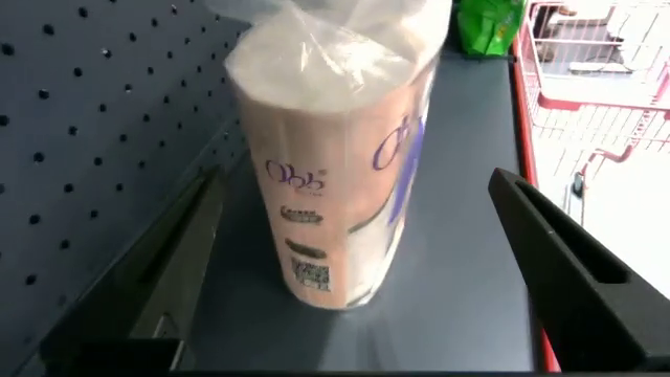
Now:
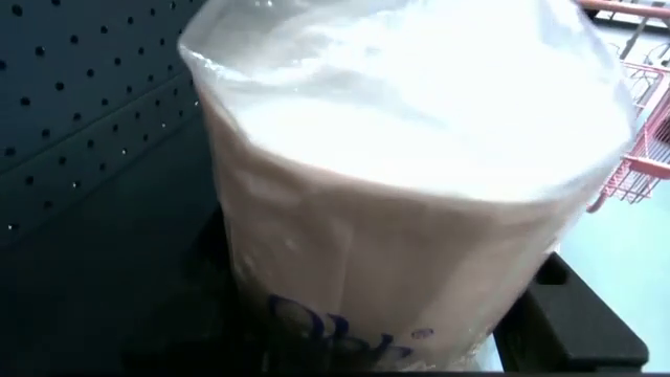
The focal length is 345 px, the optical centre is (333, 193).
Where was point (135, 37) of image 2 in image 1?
[171, 112]
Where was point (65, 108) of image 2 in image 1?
[123, 206]
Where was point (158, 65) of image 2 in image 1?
[195, 131]
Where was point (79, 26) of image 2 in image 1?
[122, 121]
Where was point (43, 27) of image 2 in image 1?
[92, 135]
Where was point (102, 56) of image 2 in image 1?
[146, 142]
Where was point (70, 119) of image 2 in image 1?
[129, 215]
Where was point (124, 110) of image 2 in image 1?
[173, 187]
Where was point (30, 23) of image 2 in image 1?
[81, 135]
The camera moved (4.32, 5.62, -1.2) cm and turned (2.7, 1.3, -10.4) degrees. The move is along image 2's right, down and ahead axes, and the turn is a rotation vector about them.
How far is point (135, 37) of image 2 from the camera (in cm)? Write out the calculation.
Same point in image 1: (171, 112)
Lens distortion: small
With the camera's turn undone = (171, 112) rotated by (-2.7, -1.3, 10.4) degrees = (179, 100)
Disparity in y = 100 - 37 = 63 px
Pixels from centre = 100 - 193 = -93 px
Depth = (focal length × move down - pixels from centre × move ahead) / disparity = (345 × 5.62 - (-93) × (-1.2)) / 63 = (1938.9 - 111.6) / 63 = 1827.3 / 63 = 29.0 cm
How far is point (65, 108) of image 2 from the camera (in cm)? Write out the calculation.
Same point in image 1: (123, 206)
Lens distortion: small
With the camera's turn undone = (123, 206) rotated by (-2.7, -1.3, 10.4) degrees = (112, 183)
Disparity in y = 183 - 108 = 75 px
Pixels from centre = 183 - 193 = -10 px
Depth = (focal length × move down - pixels from centre × move ahead) / disparity = (345 × 5.62 - (-10) × (-1.2)) / 75 = (1938.9 - 12) / 75 = 1926.9 / 75 = 25.7 cm
